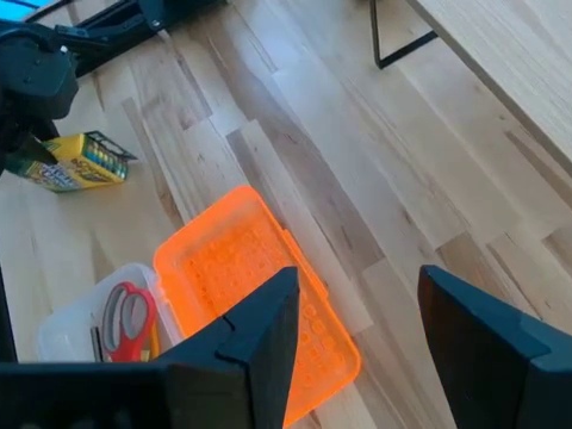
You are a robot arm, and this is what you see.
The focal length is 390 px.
Input: Find the distance between the spot at [260, 278] and the camera. (Unit: centimeters)
Output: Close to 40.9 centimetres.
Input: Estimate the distance between the camera and the spot at [364, 30]. (Unit: centimeters)
Output: The spot at [364, 30] sits about 49.3 centimetres away.
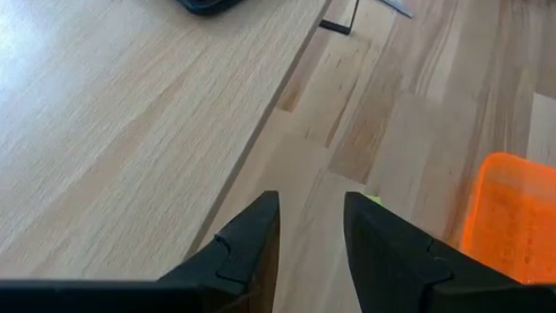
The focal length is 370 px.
Input: Find the distance between the spot at [342, 37] and the camera. (Unit: centimeters)
Output: Close to 41.6 centimetres.
Input: Estimate the distance between the camera and the spot at [167, 170]. (Unit: centimeters)
Output: The spot at [167, 170] sits about 17.8 centimetres away.
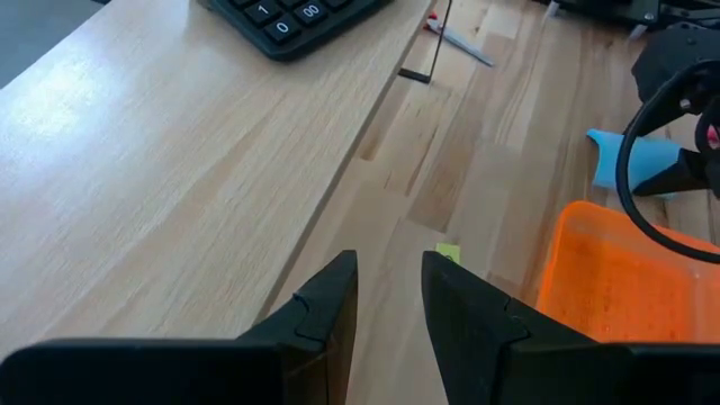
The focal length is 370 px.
Input: Find the distance between the spot at [68, 287] and the camera. (Unit: centimeters)
Output: Close to 15.3 centimetres.
Input: Estimate the distance between the camera and the spot at [262, 32]. (Unit: centimeters)
Output: The spot at [262, 32] sits about 21.5 centimetres away.
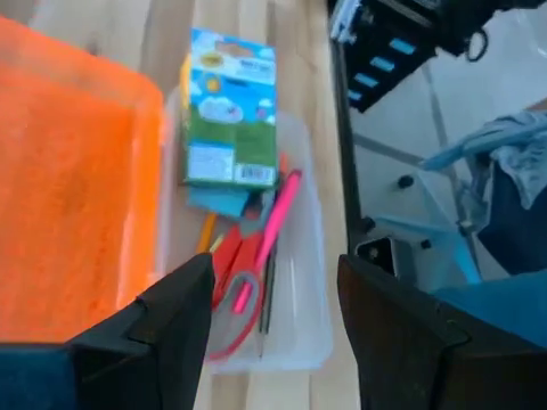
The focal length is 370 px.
Input: Find the distance between the spot at [383, 139] and the camera. (Unit: centimeters)
Output: Close to 186.3 centimetres.
Input: Estimate the distance between the camera and the spot at [73, 52]. (Unit: centimeters)
Output: The spot at [73, 52] sits about 29.4 centimetres away.
